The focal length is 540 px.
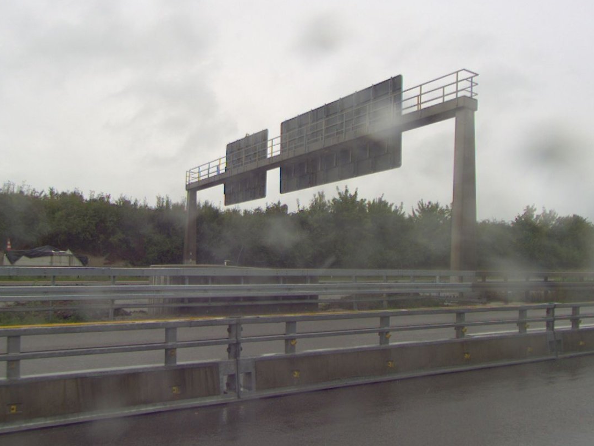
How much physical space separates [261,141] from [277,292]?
21.4 m

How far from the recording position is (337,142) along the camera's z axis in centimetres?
2871

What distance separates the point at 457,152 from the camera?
22.5 metres

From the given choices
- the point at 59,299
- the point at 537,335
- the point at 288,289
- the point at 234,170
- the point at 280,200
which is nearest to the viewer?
the point at 537,335

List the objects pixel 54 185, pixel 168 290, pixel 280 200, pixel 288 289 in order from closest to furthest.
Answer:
pixel 168 290 < pixel 288 289 < pixel 54 185 < pixel 280 200

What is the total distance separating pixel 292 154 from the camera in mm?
31425

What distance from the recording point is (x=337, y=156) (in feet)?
96.8

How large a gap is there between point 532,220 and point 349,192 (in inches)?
1244

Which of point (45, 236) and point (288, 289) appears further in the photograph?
point (45, 236)

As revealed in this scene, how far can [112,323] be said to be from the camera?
33.2ft

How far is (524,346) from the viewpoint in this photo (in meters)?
8.77

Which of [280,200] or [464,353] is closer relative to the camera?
[464,353]

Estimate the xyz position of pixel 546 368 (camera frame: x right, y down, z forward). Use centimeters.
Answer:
(350, 200, 828)

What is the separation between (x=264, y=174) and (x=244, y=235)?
10.3 meters

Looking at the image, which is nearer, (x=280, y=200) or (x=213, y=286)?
(x=213, y=286)

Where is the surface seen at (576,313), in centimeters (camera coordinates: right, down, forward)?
(386, 123, 824)

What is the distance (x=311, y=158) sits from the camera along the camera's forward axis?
102 feet

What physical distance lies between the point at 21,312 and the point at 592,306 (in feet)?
34.6

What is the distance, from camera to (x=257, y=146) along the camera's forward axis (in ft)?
115

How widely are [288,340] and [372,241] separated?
161 feet

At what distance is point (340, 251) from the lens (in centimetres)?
5025

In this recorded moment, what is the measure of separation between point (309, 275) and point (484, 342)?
8.46m

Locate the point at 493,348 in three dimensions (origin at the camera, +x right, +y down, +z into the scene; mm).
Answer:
(2919, 1838, 8682)
